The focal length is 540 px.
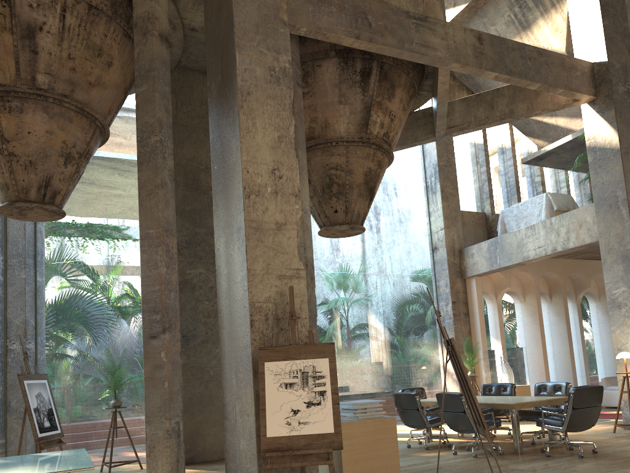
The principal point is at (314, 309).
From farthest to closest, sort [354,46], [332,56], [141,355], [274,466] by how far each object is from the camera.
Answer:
[141,355] > [332,56] > [354,46] > [274,466]

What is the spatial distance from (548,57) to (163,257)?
7192 mm

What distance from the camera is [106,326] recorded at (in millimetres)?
38477

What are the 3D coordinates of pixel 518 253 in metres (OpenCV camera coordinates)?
(4.34, -1.20, 11.52)

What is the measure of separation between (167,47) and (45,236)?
3904 cm

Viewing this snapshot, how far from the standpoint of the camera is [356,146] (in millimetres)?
8611

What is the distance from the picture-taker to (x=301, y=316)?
17.8ft

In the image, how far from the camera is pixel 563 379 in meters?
14.1

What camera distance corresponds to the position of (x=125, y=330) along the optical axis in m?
39.8

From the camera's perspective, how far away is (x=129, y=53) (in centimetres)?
744

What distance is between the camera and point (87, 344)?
36.7 meters

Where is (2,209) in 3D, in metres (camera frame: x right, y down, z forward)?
(-4.06, -1.30, 7.01)

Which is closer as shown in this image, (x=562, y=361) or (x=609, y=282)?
(x=609, y=282)

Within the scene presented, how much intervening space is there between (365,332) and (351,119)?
1766 inches

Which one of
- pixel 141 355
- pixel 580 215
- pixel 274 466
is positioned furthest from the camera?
pixel 141 355

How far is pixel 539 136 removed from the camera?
44.0 ft

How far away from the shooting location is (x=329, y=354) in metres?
4.86

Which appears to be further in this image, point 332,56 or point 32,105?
point 332,56

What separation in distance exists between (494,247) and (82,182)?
40.6 metres

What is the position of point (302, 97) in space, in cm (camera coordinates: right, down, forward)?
(-18, -302, 768)

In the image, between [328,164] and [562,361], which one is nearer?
[328,164]

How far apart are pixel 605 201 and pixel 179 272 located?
726cm

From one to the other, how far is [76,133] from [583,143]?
1096 cm
